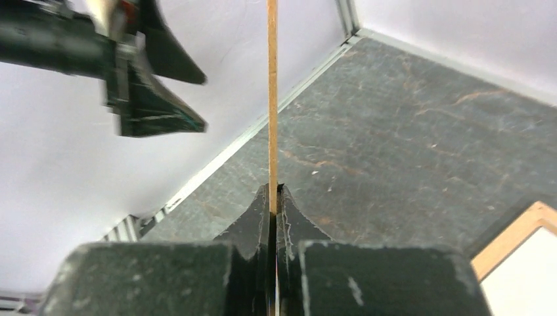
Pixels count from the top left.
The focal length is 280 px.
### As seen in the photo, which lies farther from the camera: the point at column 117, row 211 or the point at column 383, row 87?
The point at column 117, row 211.

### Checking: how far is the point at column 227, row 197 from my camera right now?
23.3 inches.

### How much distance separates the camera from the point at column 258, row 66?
25.6 inches.

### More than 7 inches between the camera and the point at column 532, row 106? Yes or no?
Yes.

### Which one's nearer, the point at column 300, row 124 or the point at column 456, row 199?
The point at column 456, row 199.

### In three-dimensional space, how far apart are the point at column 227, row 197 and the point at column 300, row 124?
8.6 inches.

